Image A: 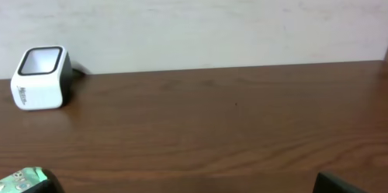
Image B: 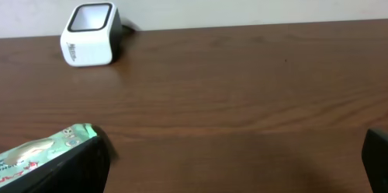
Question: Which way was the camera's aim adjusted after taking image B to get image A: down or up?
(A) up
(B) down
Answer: A

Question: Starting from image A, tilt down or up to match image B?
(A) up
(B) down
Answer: B

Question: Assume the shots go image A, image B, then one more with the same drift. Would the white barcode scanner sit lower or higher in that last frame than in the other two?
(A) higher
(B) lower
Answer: A

